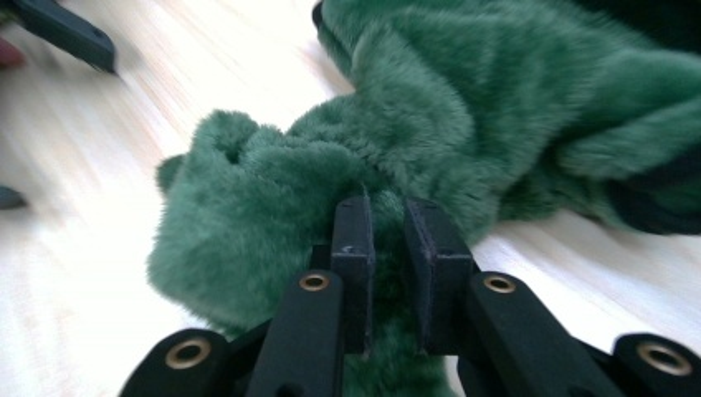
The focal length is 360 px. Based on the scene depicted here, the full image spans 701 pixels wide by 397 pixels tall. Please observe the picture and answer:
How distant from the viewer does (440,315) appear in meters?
0.07

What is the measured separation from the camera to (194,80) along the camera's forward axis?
0.620 ft

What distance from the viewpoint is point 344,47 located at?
155 mm

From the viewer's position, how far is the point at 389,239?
0.308 ft

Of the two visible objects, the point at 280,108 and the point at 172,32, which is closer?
the point at 280,108

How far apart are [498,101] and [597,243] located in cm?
6.9

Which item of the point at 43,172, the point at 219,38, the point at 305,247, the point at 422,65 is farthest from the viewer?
the point at 219,38

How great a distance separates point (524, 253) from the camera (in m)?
0.13

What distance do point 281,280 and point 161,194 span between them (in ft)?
0.34

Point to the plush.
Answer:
[273,205]

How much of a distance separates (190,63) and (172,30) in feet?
0.11

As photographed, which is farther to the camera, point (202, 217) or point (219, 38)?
point (219, 38)

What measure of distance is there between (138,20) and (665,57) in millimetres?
254

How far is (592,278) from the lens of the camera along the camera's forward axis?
0.415 ft

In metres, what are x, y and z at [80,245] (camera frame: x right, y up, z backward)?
(-0.117, -0.021, -0.154)

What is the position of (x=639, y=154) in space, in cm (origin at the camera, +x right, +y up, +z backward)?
(7.8, 1.2, -9.6)

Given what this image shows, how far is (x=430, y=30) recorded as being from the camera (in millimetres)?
123

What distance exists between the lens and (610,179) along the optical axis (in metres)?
0.11
